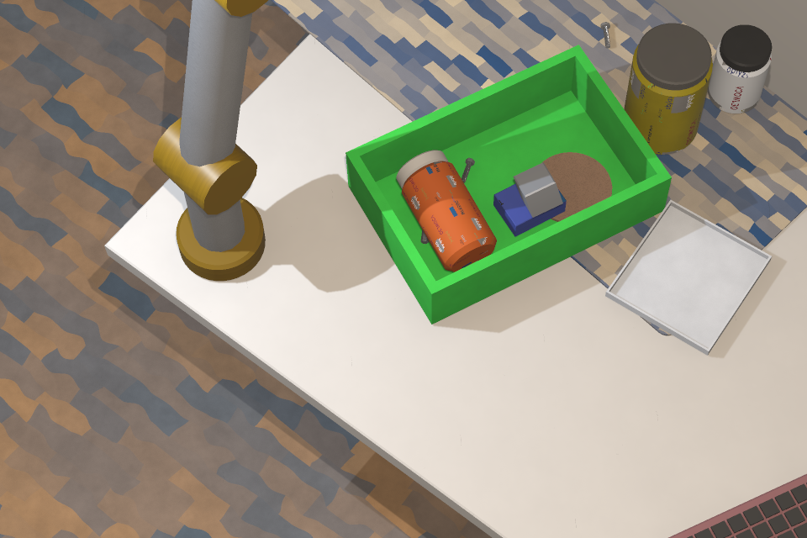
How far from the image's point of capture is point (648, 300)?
2025 millimetres

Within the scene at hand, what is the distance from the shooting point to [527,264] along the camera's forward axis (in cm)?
201.3

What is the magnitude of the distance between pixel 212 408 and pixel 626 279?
1115 mm

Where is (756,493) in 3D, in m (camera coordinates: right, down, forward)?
(0.370, 0.235, 1.926)

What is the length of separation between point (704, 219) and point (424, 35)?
40.8cm

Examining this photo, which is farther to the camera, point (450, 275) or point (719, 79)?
point (719, 79)

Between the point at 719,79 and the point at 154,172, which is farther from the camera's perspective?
the point at 154,172

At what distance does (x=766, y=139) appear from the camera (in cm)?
212.2

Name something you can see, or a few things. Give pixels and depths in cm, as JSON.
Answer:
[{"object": "jar", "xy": [669, 86], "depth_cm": 198.8}]

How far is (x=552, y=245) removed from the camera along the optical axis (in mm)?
2006

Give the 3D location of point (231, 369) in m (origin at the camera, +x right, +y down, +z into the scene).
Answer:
(-0.282, 0.165, 3.009)

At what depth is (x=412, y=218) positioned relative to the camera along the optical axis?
207.7cm

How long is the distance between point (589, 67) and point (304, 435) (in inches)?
42.13

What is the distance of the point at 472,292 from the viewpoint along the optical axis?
2000 millimetres

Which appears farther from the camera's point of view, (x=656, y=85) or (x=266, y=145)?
(x=266, y=145)

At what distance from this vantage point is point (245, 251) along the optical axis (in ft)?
6.651

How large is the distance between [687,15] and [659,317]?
79.2cm

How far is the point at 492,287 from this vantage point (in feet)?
6.615
